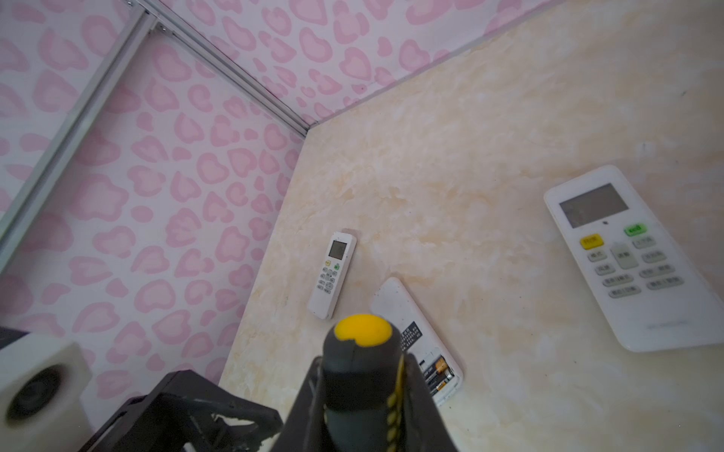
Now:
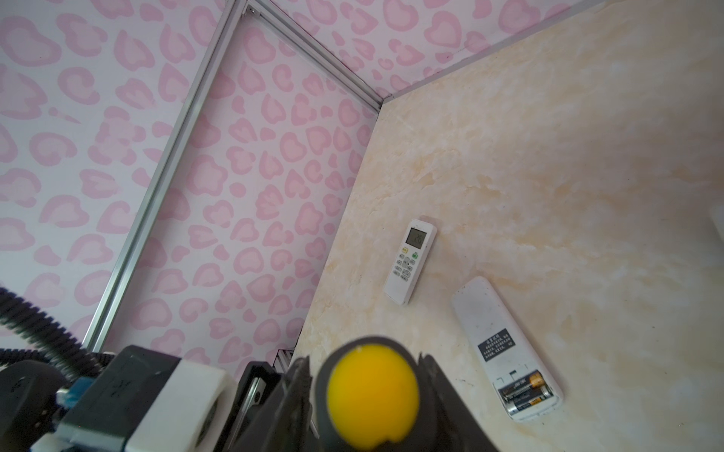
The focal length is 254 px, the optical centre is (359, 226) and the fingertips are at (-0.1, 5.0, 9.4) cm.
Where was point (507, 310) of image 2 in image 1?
[416, 304]
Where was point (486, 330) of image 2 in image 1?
[398, 326]
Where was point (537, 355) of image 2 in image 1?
[440, 341]
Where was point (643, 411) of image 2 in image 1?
[520, 372]
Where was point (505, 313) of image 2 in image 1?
[414, 307]
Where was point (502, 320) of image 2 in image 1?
[411, 314]
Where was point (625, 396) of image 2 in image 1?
[506, 362]
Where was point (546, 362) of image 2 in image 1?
[448, 346]
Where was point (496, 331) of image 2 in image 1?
[407, 326]
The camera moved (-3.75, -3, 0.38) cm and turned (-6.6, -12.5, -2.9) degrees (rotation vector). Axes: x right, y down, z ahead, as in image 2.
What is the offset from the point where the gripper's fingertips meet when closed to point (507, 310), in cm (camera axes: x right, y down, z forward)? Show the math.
Same point in image 1: (416, 304)
Lens distortion: small
Without the rotation = (416, 304) rotated by (6.6, 12.5, 2.9) degrees = (472, 282)
Parallax in x = 472 - 507 = -35 px
Pixels from centre = 472 - 359 = 113 px
Depth = (focal length × move right - pixels from centre × move ahead) / parallax = (254 × (-3.75) - 113 × 0.38) / (-35) = (-952.5 - 42.94) / (-35) = -995.44 / (-35) = 28.4 cm
Right of the camera ≈ 16.6 cm
Down from the camera ≈ 8.8 cm
From the fingertips = (right, down, depth) - fingertips = (16.6, 8.8, 28.4) - (-0.1, 5.0, 9.4) = (16.7, 3.8, 19.0) cm
Between the fingers? no
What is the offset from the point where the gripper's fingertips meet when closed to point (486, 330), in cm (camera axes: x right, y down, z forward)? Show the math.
Same point in image 1: (398, 326)
Lens distortion: small
Without the rotation = (398, 326) rotated by (6.6, 12.5, 2.9) degrees = (450, 301)
Parallax in x = 450 - 486 = -36 px
Pixels from centre = 450 - 359 = 91 px
Depth = (focal length × move right - pixels from centre × move ahead) / parallax = (254 × (-3.75) - 91 × 0.38) / (-36) = (-952.5 - 34.58) / (-36) = -987.08 / (-36) = 27.4 cm
Right of the camera ≈ 13.7 cm
Down from the camera ≈ 10.5 cm
From the fingertips = (right, down, depth) - fingertips = (13.7, 10.5, 27.4) - (-0.1, 5.0, 9.4) = (13.8, 5.5, 18.0) cm
Between the fingers? no
